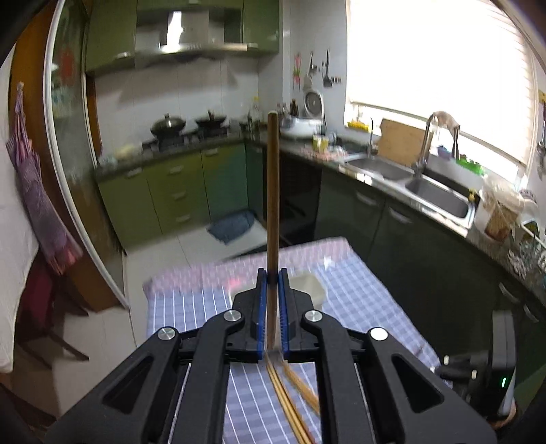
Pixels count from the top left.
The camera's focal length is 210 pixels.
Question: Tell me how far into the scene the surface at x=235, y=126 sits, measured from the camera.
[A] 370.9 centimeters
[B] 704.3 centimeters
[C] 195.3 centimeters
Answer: C

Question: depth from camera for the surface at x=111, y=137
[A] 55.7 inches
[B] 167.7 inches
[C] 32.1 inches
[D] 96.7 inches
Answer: A

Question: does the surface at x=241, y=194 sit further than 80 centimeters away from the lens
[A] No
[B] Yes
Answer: B

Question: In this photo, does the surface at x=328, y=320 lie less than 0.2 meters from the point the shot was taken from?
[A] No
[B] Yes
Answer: B

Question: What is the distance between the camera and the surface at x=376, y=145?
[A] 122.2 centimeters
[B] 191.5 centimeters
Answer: A

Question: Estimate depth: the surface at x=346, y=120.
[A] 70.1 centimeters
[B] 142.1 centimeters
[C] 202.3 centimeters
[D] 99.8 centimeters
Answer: B

